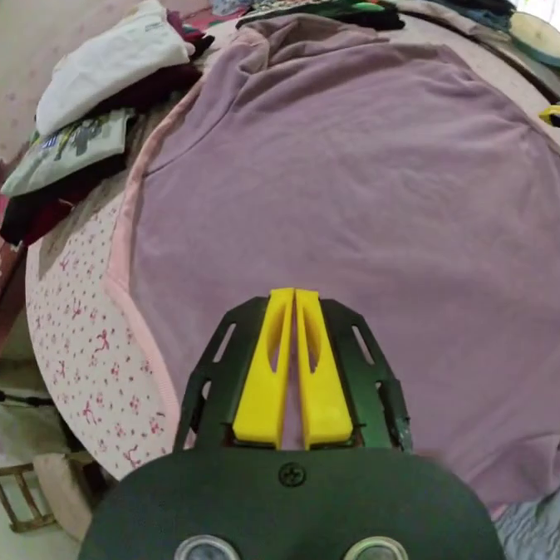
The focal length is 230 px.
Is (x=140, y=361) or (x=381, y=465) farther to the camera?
(x=140, y=361)

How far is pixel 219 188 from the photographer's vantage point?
23.9cm

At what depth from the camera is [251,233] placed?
8.53 inches

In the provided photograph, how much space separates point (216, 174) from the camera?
0.807 ft

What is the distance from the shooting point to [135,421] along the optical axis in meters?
0.197

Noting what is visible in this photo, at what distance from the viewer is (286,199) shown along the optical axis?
219mm

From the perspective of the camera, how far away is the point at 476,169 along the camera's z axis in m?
0.189

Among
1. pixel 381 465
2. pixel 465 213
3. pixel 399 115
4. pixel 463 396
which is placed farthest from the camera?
pixel 399 115

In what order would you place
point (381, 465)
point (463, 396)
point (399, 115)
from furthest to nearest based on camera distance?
point (399, 115), point (463, 396), point (381, 465)

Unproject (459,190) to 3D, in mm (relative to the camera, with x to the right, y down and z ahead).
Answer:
(182, -95, 187)

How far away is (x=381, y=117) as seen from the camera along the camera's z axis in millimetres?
232

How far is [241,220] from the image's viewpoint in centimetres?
22.3

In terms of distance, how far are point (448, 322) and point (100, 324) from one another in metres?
0.372

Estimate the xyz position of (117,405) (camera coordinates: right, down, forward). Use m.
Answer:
(-0.188, 0.138, 0.206)

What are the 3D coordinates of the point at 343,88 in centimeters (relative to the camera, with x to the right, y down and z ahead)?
(8.4, -27.3, 26.1)

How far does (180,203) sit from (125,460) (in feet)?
1.003

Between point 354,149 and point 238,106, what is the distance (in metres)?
0.166

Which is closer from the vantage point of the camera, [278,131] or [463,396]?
[463,396]

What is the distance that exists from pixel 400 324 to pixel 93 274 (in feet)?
1.211

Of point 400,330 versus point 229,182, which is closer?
point 400,330

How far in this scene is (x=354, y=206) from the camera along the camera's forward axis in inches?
8.00

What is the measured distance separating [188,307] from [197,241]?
66mm

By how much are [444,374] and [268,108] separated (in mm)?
350
